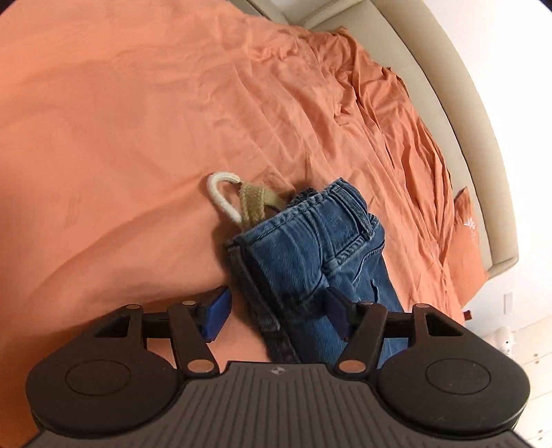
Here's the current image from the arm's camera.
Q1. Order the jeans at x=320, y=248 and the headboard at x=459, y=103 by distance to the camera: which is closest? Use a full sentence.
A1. Of the jeans at x=320, y=248 and the headboard at x=459, y=103, the camera is closer to the jeans.

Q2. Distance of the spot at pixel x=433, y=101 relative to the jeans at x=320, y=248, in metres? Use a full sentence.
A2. The 3D distance between the jeans at x=320, y=248 and the spot at pixel x=433, y=101 comes to 1.243 m.

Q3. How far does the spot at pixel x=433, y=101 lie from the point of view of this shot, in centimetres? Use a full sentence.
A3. In camera coordinates, the spot at pixel x=433, y=101 has a depth of 94.6 cm.

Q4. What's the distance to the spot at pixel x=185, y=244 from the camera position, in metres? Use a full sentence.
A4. From where the picture was taken, the spot at pixel x=185, y=244 is about 0.126 m away.

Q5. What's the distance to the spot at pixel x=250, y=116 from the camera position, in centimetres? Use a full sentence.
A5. The spot at pixel x=250, y=116 has a depth from the camera of 21.2 cm.

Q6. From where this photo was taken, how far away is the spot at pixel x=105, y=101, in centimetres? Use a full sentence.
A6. In this image, the depth of the spot at pixel x=105, y=101 is roughly 10.3 cm.

